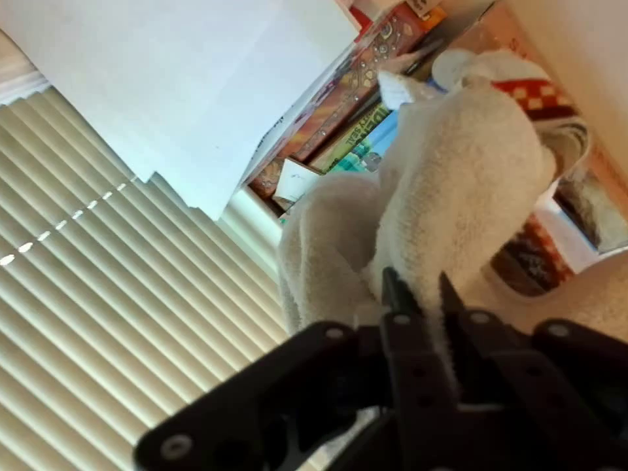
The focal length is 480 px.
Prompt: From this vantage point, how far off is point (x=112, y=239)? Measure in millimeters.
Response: Its depth is about 477 millimeters.

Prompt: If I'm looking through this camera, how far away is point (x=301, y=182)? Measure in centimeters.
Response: The depth is 49.3 centimeters.

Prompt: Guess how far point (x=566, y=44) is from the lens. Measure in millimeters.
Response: About 359 millimeters from the camera.

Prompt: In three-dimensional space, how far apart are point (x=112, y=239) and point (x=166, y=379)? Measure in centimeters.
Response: Close to 14.6 centimeters.

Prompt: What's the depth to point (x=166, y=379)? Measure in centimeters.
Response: 46.4 centimeters.

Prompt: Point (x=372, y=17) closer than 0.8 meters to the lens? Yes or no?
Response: Yes.

